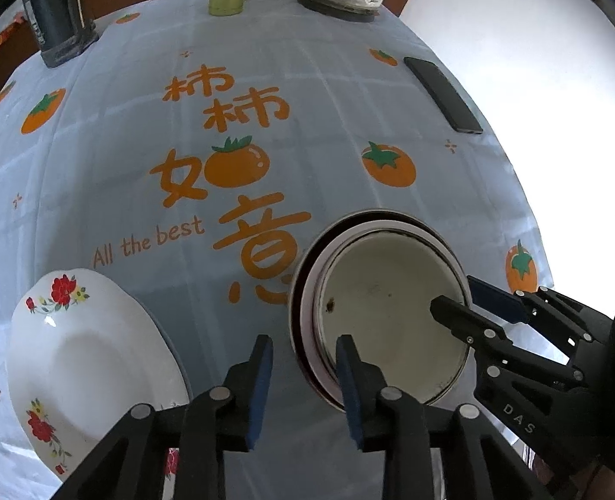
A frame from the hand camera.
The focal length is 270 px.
- depth at the surface at (404, 416): 6.2 centimeters.
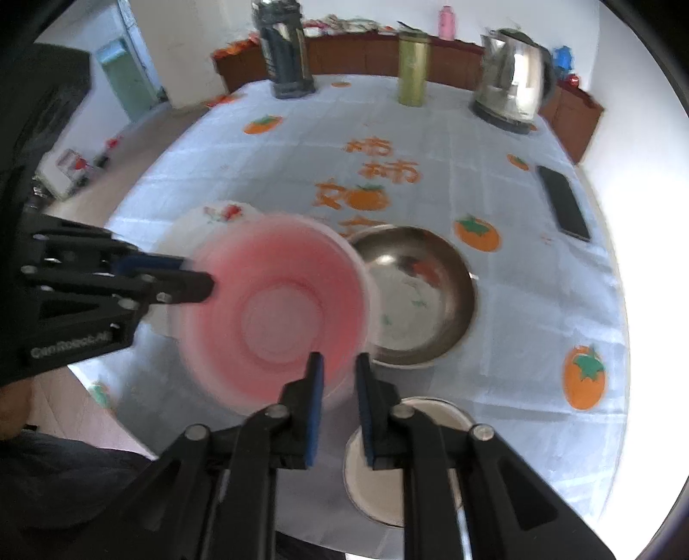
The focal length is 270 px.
- depth at the surface at (175, 131): 247.1 centimeters.
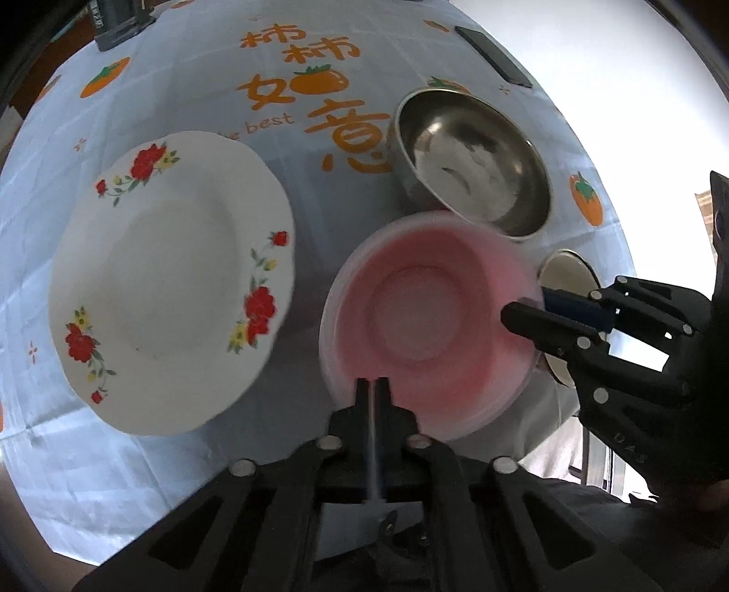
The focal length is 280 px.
- depth at the surface at (290, 320): 16.9 centimeters.
